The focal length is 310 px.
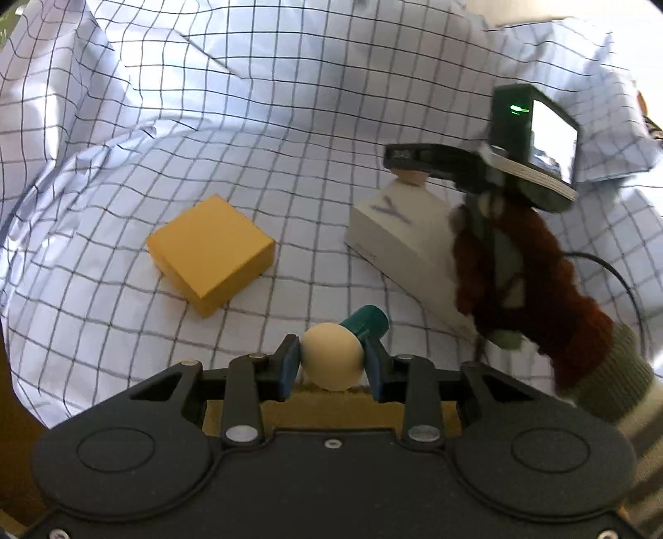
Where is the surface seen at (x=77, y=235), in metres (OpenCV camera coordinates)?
(-0.273, -0.037, 0.242)

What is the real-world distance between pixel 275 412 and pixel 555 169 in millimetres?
235

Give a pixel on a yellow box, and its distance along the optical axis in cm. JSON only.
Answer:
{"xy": [211, 253], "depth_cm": 23.7}

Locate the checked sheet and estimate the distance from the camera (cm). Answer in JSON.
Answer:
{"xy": [290, 145], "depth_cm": 41.0}

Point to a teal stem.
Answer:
(366, 323)

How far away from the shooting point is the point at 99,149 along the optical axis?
287mm

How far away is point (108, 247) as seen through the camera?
0.249 metres

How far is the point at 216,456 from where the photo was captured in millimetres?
51

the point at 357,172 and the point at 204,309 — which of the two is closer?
the point at 204,309

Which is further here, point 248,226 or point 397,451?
point 248,226

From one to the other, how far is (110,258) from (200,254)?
11.1cm

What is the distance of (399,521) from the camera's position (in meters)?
0.037

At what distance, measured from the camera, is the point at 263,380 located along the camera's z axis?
3.66 inches

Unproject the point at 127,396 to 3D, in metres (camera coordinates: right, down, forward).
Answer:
(-0.056, 0.034, 0.065)

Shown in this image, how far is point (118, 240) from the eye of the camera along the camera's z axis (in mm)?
256

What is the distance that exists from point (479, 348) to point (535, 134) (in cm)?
19.7

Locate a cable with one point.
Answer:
(613, 269)

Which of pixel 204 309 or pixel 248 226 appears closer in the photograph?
pixel 204 309

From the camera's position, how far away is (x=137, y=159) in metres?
0.322

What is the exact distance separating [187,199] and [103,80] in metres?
0.269

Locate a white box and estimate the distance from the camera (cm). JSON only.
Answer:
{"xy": [398, 232], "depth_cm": 26.6}

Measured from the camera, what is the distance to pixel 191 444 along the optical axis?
5.2cm
